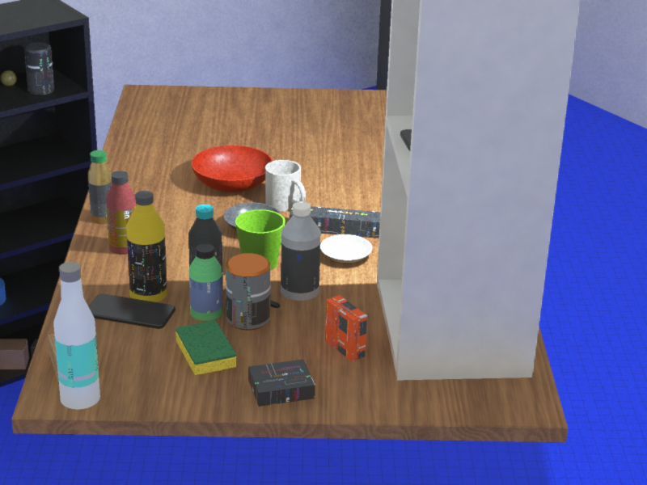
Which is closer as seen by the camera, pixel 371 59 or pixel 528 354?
pixel 528 354

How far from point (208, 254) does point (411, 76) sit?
0.44 meters

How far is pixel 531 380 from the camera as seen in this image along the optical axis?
2.05 m

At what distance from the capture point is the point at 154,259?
2.19m

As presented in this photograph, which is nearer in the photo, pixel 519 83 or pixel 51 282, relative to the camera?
pixel 519 83

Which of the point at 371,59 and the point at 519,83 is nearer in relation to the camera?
the point at 519,83

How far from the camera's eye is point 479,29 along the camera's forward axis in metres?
1.77

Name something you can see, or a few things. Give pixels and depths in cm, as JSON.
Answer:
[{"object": "cup", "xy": [260, 234], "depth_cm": 227.1}, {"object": "can", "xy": [247, 291], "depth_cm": 211.5}]

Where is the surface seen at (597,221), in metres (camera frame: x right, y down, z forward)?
(0.954, -0.075, 4.508)

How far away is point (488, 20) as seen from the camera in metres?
1.76

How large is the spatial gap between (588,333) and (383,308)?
5.947ft

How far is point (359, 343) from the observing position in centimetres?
207.5

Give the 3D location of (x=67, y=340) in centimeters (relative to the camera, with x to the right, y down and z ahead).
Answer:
(-37.5, 14.4, 189.3)

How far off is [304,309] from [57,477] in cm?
128.5

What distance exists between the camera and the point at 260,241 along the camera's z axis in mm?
2281

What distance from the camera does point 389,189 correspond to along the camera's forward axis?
86.34 inches

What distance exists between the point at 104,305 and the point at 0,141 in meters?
1.43

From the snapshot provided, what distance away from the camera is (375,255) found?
2390mm
